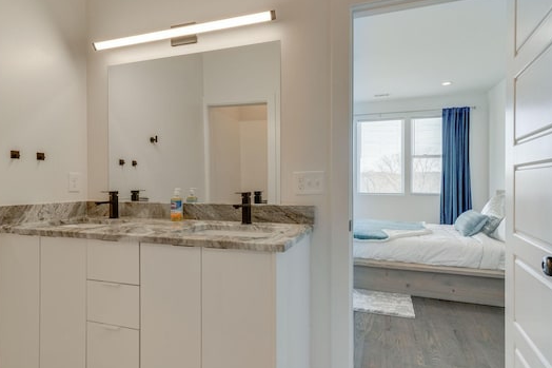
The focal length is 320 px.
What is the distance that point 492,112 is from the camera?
4.72 meters

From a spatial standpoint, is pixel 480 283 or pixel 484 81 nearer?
pixel 480 283

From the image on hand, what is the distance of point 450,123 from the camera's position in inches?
199

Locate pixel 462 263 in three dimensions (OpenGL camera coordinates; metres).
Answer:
(1.67, -0.71, -2.91)

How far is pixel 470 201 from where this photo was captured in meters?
4.96

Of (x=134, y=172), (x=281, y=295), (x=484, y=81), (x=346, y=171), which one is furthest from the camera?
(x=484, y=81)

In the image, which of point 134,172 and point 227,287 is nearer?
point 227,287

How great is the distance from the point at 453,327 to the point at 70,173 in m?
2.95

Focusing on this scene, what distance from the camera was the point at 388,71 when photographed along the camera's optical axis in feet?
12.7

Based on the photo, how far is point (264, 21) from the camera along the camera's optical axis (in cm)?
169

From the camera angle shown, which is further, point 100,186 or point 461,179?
point 461,179

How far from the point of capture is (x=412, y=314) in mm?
2694

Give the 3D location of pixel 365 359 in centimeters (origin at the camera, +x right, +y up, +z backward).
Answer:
(57, -112, -206)

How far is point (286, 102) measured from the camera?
170 cm

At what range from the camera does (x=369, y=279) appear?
3231mm

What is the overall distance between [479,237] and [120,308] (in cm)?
325

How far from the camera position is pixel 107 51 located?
2.10 metres

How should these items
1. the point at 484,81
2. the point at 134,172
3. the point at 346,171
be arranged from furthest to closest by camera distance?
the point at 484,81
the point at 134,172
the point at 346,171

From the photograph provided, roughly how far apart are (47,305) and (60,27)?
1.62 m

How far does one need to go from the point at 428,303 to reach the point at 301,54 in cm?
251

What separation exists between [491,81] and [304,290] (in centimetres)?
438

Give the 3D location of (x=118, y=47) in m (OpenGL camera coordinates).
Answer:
(-1.01, 0.87, -2.06)

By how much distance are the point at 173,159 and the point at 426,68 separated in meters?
3.24
